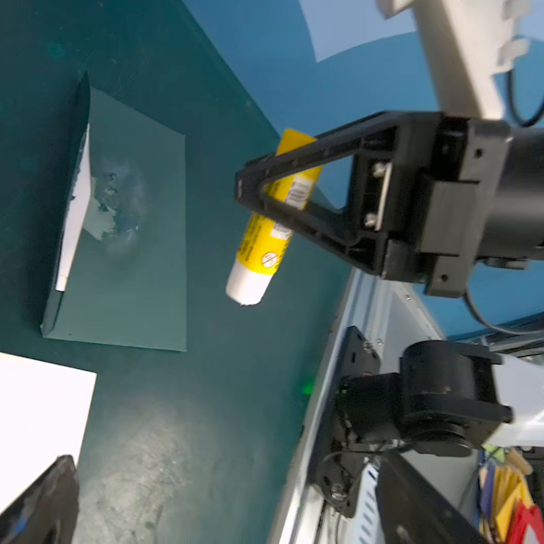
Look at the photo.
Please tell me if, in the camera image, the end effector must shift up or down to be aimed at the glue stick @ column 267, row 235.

up

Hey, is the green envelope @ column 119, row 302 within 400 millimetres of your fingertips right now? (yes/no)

yes

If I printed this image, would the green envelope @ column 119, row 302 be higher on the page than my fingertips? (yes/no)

yes

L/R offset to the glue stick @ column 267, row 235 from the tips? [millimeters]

right 21 millimetres

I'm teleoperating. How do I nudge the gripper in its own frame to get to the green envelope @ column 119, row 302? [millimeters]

left 83 millimetres; down 61 millimetres; forward 157 millimetres

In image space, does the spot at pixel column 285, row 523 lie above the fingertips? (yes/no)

no

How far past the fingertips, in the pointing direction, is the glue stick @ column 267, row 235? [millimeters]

109 millimetres

